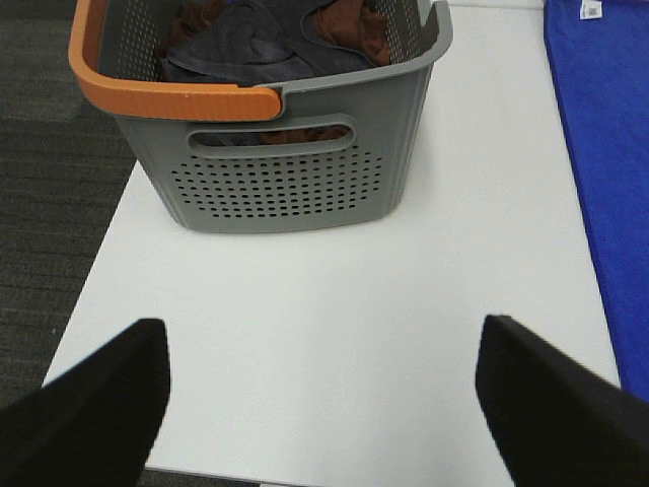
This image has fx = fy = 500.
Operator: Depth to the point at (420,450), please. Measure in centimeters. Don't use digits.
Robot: Thirty-seven centimetres
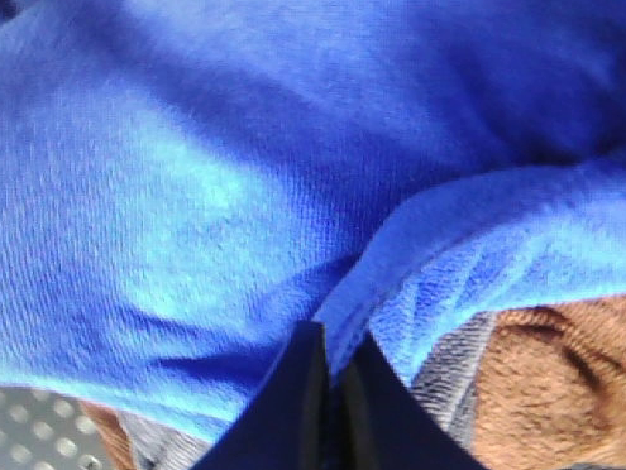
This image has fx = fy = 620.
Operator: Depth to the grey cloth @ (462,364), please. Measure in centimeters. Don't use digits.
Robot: Seventeen centimetres
